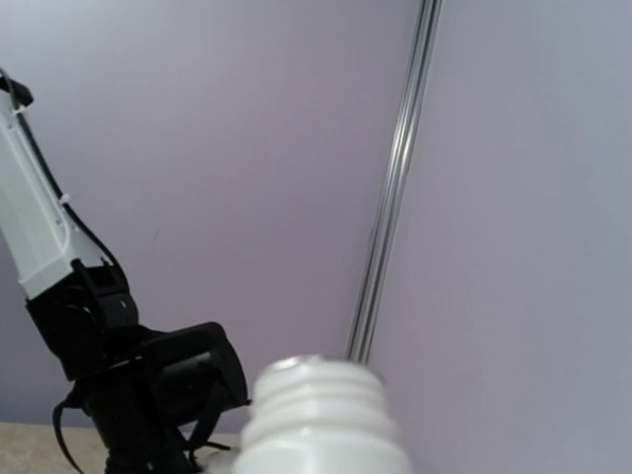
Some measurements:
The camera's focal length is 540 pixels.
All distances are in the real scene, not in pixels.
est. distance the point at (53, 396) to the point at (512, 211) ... 748 millimetres
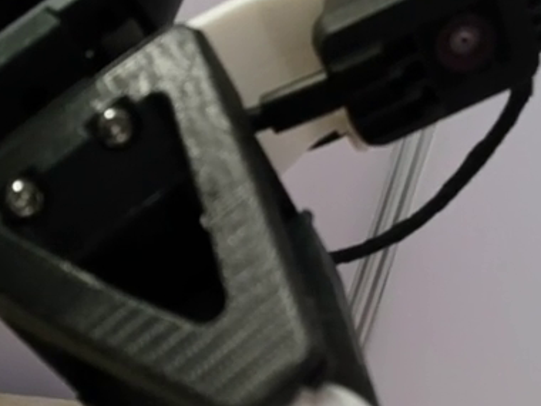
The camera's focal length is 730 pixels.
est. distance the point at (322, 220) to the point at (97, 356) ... 838 millimetres
